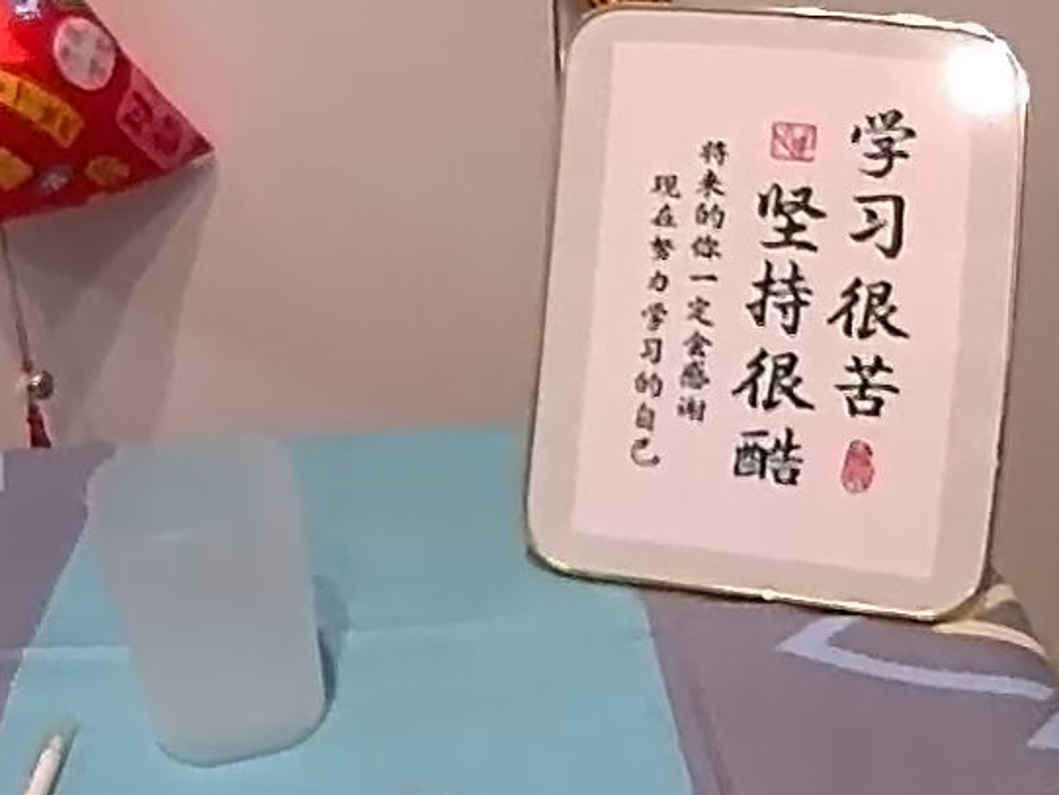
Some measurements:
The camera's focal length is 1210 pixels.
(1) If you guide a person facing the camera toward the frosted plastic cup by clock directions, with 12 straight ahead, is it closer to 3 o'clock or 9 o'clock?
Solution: 3 o'clock.
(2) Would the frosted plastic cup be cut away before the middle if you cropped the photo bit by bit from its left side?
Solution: Yes.
